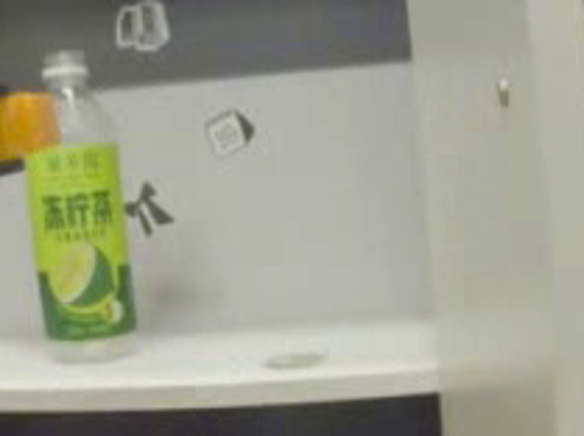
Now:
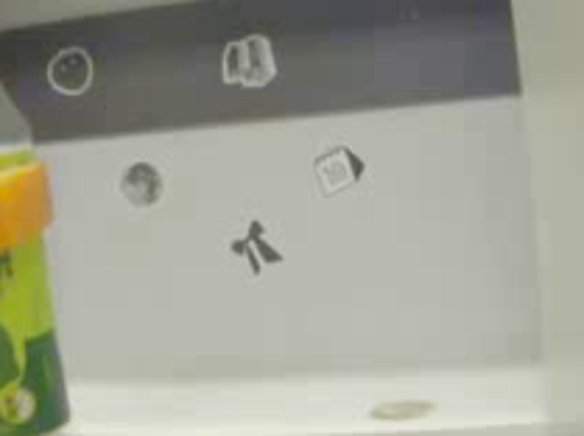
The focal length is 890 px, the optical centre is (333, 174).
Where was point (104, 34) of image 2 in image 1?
out of view
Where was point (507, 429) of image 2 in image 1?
[397, 377]
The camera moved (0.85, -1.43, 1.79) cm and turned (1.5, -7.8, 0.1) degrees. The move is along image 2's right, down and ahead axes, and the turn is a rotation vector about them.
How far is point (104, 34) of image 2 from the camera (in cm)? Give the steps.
Same point in image 1: out of view, so can't triangulate
Depth by eye ~ 72.6 cm
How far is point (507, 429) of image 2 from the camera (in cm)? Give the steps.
Same point in image 1: (397, 377)
Lens distortion: too large to triangulate
Depth by eye ~ 42.3 cm
